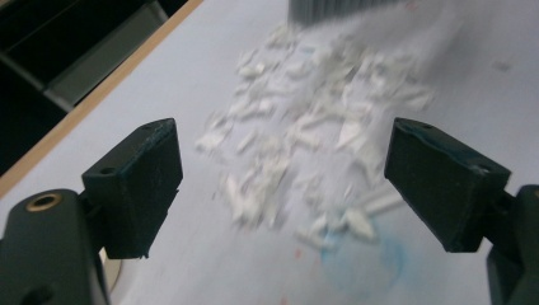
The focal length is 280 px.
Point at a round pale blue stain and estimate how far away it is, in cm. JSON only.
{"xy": [361, 267], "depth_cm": 15.4}
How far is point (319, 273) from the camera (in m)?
0.16
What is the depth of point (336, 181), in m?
0.19
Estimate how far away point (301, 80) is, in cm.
26.4
